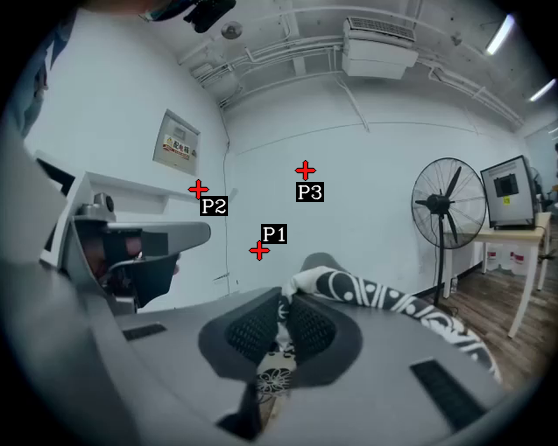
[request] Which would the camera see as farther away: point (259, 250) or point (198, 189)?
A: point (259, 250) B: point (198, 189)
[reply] A
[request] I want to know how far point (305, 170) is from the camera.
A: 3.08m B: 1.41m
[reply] B
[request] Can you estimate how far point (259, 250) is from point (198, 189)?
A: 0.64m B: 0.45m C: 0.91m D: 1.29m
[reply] C
